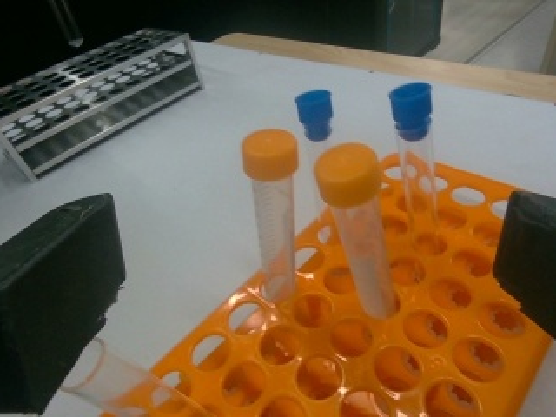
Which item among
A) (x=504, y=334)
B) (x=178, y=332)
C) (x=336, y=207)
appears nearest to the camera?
(x=336, y=207)

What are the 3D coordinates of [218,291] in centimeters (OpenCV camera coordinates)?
(-4.1, 5.6, 25.7)

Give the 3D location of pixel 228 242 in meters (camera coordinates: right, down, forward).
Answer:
(-0.038, 0.026, 0.291)

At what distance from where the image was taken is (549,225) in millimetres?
68

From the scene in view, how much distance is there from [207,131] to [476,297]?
33.4 centimetres

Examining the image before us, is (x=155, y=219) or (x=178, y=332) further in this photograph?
(x=155, y=219)

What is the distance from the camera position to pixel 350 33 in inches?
61.37

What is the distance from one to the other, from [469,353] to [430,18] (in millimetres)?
2068

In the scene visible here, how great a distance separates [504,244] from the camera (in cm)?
7.8

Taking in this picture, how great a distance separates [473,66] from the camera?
0.476 metres

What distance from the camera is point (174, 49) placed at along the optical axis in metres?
0.501

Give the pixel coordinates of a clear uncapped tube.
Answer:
(122, 383)

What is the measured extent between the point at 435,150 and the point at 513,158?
0.197 ft

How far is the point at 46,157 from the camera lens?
0.411m

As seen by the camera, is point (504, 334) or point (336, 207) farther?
point (504, 334)

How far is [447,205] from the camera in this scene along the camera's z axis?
0.210 m

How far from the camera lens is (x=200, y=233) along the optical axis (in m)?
0.303

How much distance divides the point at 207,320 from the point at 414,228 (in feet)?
0.364

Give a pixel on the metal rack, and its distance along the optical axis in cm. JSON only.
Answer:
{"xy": [87, 96], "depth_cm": 42.8}
